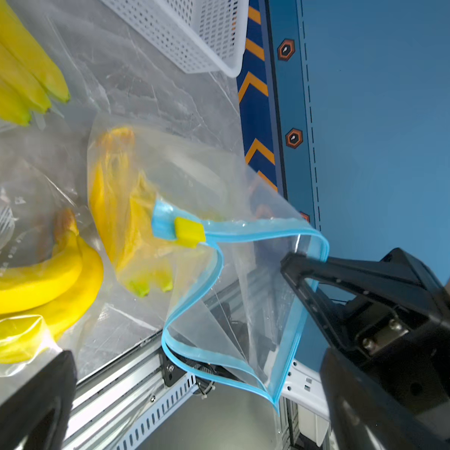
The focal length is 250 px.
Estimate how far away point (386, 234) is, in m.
0.54
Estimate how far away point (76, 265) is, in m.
0.27
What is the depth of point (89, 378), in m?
0.35
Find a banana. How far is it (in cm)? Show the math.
Position in the image: (2, 21)
Endpoints: (12, 55), (34, 38)
Size in pixels = √((34 − 12)² + (55 − 38)²) = 28 px
Physical size ≈ 3.0 cm
Distance from the camera = focal length × physical size ÷ size in pixels = 250 × 3.0 ÷ 28 = 26.8 cm
